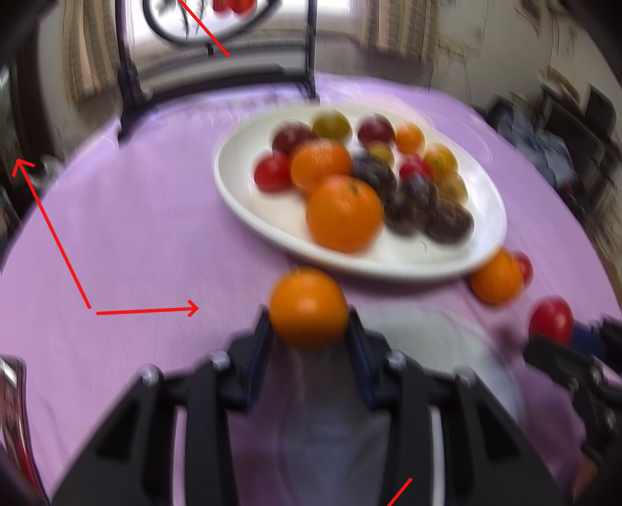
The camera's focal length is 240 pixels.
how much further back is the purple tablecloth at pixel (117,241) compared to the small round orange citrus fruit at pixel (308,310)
55mm
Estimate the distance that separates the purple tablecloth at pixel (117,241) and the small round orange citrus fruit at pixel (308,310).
171mm
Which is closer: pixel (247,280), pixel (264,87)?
pixel (247,280)
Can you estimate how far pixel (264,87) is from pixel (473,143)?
392mm
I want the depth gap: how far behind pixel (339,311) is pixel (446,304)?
33mm
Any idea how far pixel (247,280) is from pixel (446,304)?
127mm
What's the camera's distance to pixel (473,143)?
288mm
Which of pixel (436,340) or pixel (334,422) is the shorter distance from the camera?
pixel (334,422)
